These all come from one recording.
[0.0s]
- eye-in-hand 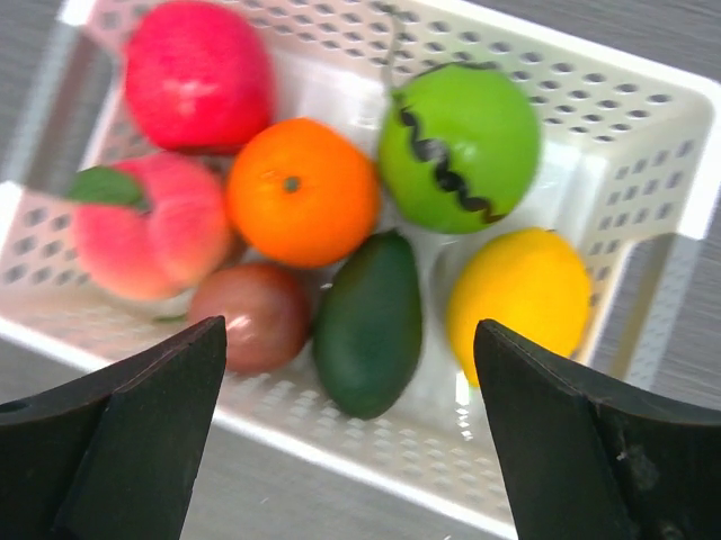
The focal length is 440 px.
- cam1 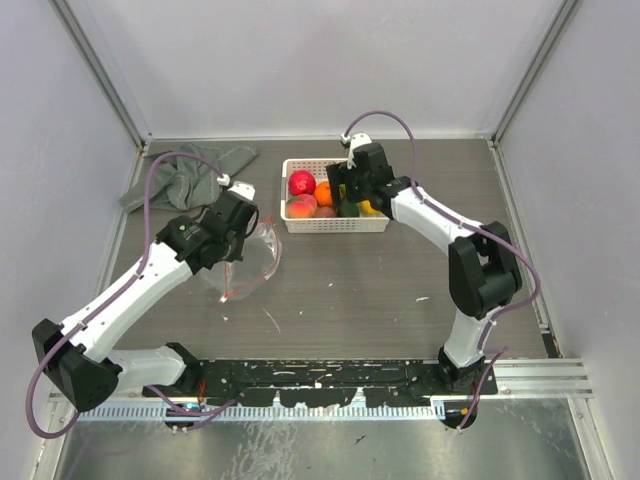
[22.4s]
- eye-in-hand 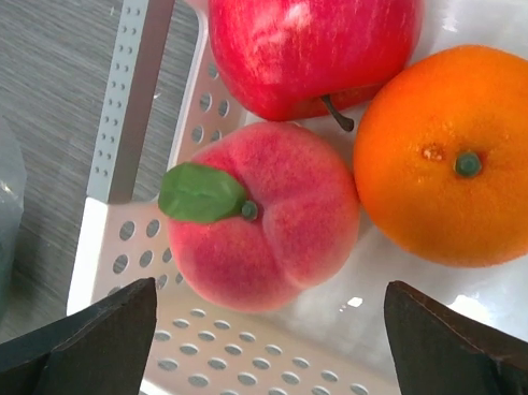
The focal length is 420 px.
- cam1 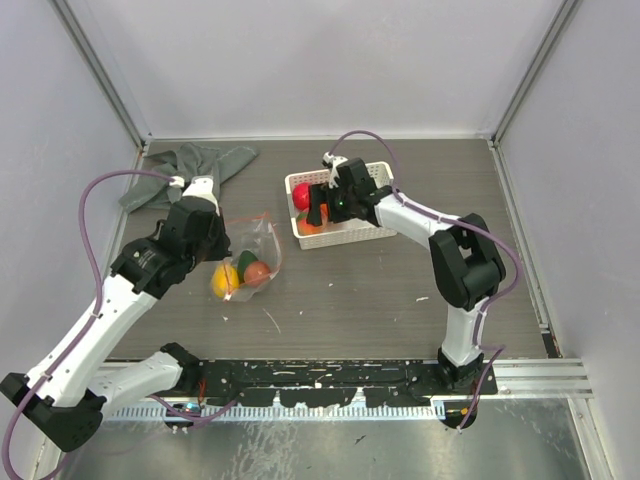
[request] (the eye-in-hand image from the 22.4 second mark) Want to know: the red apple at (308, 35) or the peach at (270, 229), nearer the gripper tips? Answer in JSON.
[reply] {"result": "peach"}
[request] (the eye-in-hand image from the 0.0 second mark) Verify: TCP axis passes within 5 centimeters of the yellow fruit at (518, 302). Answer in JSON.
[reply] {"result": false}
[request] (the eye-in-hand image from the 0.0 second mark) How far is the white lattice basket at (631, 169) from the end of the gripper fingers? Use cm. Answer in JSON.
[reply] {"result_cm": 18.9}
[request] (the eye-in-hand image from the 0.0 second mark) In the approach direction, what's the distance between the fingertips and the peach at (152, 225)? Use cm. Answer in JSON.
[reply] {"result_cm": 7.2}
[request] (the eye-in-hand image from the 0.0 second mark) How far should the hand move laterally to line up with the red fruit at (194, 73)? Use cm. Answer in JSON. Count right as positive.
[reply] {"right_cm": -7.2}
